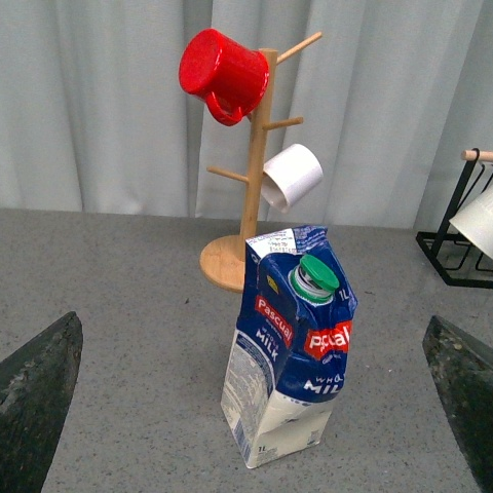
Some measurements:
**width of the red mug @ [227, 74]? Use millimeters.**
around 90 mm

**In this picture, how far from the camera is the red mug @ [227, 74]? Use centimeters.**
around 39.6 cm

